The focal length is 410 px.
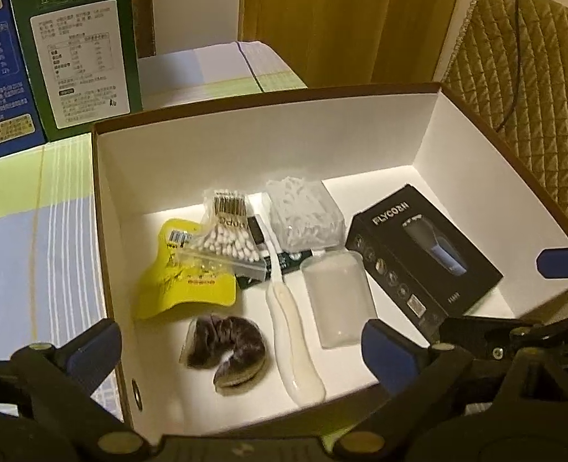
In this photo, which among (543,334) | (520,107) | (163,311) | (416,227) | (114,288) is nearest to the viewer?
(543,334)

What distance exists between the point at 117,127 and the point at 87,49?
0.508 ft

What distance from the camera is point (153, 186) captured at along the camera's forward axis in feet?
1.17

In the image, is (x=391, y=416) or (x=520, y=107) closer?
(x=391, y=416)

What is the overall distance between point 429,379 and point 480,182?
33.7cm

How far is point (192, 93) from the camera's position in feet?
1.70

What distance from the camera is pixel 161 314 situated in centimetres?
31.3

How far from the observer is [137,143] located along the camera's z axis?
31.2 centimetres

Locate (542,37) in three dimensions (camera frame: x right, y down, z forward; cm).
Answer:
(46.2, -33.0, 55.9)

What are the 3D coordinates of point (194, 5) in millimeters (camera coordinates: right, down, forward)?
(-193, -512, 818)

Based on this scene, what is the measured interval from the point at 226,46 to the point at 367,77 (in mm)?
335

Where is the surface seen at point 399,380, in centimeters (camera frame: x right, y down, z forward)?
(3.4, 4.2, 10.9)

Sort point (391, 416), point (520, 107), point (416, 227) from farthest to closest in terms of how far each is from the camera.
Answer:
point (520, 107)
point (416, 227)
point (391, 416)

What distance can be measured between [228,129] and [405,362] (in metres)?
0.27

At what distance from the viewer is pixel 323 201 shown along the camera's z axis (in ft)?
1.21

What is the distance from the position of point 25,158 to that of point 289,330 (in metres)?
0.36

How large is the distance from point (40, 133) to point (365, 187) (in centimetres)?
38.0

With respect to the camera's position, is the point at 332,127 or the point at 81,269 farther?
the point at 332,127

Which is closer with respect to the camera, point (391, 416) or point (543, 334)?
point (391, 416)

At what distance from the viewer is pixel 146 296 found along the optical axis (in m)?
0.32

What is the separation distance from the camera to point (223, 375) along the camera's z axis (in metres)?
0.27

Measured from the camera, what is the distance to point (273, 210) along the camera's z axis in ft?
1.21

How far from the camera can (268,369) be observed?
0.978 feet
